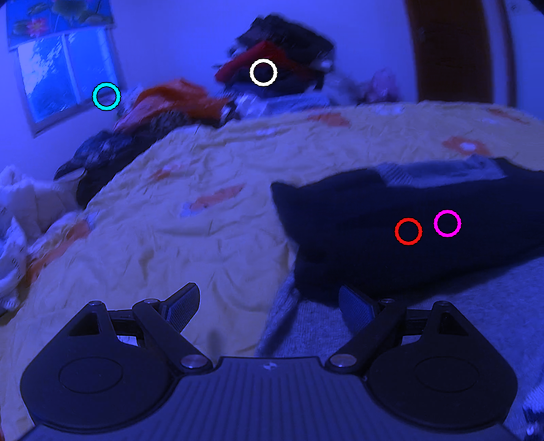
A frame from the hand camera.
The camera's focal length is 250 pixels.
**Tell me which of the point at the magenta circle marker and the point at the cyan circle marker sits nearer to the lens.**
the point at the magenta circle marker

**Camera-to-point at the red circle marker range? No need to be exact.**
175 millimetres

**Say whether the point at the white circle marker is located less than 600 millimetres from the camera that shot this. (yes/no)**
no

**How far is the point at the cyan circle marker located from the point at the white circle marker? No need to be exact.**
1525 millimetres

